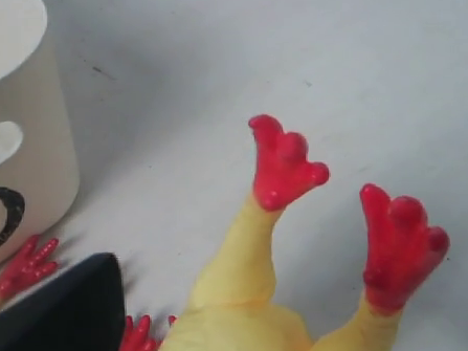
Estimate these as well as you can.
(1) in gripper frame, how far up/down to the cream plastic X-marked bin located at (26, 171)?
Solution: Down: 3.8 cm.
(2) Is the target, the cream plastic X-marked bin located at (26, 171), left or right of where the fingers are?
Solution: Left.
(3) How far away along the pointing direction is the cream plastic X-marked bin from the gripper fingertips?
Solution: About 16.5 cm.
